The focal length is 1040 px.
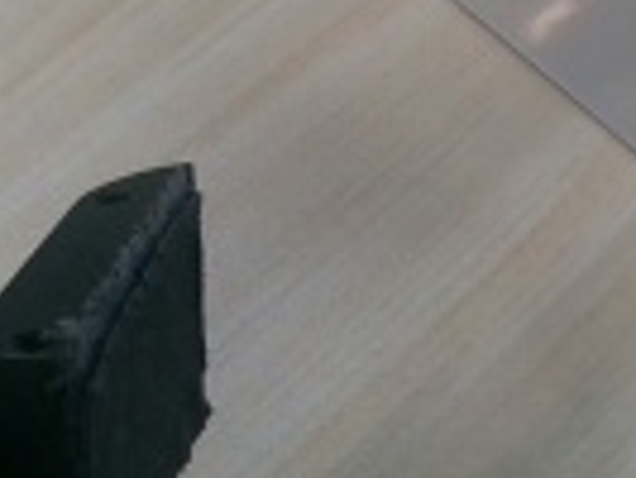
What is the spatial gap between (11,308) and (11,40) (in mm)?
106

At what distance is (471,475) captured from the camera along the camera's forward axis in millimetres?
139

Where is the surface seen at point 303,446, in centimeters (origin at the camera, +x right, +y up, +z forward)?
(-0.2, -2.8, 14.1)

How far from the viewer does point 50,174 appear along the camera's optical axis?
0.524 feet

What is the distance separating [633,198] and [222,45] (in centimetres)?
7.0

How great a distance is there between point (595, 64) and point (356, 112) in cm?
4.1

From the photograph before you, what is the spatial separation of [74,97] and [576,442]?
92 millimetres

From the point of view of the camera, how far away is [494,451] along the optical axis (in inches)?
5.52

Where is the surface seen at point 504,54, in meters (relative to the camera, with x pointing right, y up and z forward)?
(0.031, 0.031, 0.170)

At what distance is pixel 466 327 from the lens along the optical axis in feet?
0.49

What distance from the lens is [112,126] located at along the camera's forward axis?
0.16m

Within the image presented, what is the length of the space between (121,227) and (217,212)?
69 mm

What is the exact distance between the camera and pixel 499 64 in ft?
0.55

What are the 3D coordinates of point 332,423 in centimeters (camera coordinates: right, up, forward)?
(0.2, -2.5, 14.2)

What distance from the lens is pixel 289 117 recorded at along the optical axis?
16.4 cm

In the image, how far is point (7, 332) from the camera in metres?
0.07

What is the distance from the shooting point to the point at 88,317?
2.91 inches

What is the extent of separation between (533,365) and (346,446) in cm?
2.9
